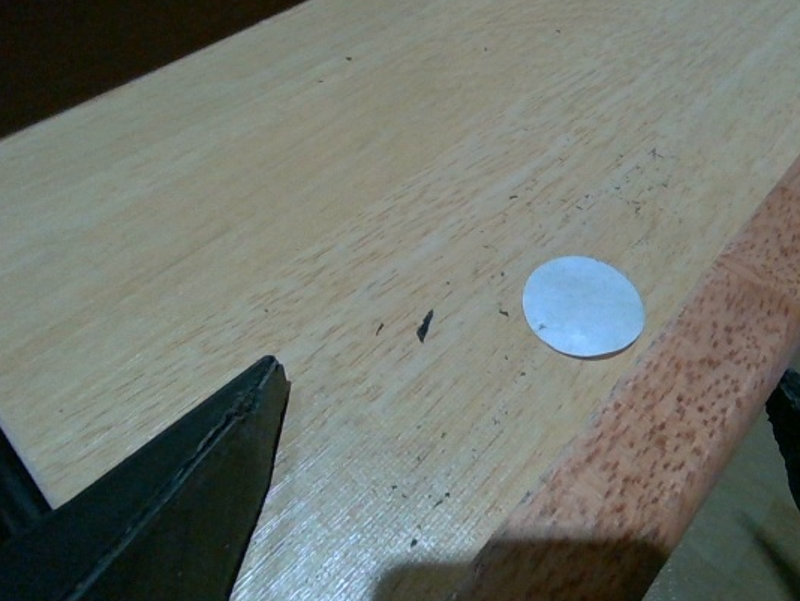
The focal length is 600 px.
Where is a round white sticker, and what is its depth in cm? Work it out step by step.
Position in the image: (585, 304)
Edge pixels: (523, 307), (643, 307)
Size in the image = 643 - 523 = 120 px
Physical size ≈ 2.4 cm
Distance from the camera = focal length × physical size / size in the image = 600 × 2.4 / 120 = 12.0 cm
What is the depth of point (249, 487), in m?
0.090
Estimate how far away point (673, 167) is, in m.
0.146
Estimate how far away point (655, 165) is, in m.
0.147
